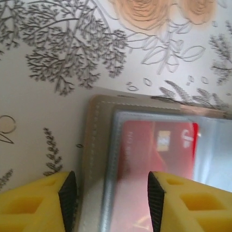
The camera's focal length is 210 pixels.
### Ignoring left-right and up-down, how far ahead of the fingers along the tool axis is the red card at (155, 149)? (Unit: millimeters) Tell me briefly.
Close to 18 millimeters.

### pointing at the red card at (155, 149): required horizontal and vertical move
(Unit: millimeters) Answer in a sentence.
Slide 22 millimeters right and 3 millimeters up.

